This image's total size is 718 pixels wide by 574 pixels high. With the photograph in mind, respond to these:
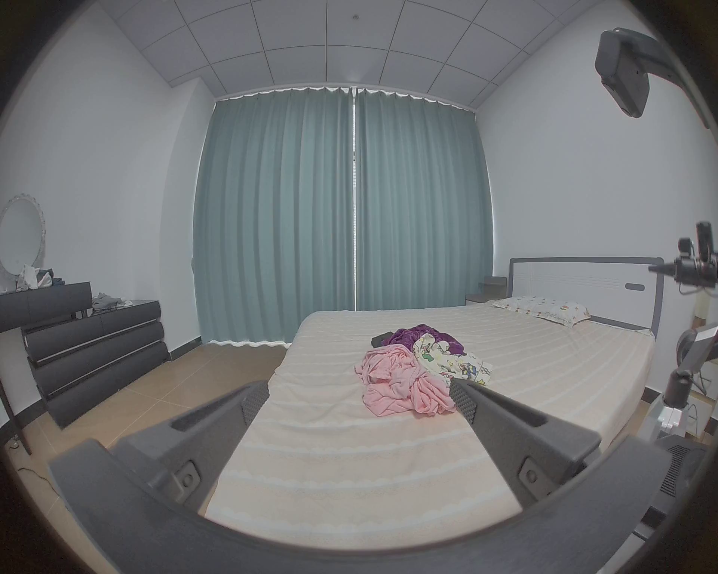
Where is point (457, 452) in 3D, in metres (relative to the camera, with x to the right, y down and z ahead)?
(0.189, 0.314, 0.269)

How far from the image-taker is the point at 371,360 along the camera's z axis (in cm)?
54.8

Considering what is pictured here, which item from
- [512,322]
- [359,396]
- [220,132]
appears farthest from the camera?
[220,132]

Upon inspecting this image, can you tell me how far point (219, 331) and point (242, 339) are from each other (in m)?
0.28

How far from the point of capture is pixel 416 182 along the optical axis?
1.82 meters

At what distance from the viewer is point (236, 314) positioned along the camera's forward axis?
5.879 ft

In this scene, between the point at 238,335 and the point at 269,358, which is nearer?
the point at 269,358

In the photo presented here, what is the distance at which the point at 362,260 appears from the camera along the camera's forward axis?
6.001 ft

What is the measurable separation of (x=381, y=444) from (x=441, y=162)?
2.43 meters

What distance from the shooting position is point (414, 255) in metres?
1.89

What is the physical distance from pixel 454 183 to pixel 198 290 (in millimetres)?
2978

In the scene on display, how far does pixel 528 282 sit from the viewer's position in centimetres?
147.2

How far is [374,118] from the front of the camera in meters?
1.70

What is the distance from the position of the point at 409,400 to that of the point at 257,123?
2.65 meters

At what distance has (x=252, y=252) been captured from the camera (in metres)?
1.73

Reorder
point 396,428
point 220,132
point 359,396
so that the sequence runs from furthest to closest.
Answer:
point 220,132, point 359,396, point 396,428

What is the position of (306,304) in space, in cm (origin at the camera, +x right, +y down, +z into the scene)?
(-49.2, 16.3, 181.4)

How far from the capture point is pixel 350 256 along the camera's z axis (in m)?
1.81

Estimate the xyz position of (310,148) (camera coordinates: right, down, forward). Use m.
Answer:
(-0.477, -1.391, 1.668)

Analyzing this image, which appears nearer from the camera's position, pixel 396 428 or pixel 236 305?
pixel 396 428

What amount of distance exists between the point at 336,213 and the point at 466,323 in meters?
1.44

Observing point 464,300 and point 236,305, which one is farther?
point 464,300

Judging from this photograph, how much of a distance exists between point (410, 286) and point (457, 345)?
4.237 feet
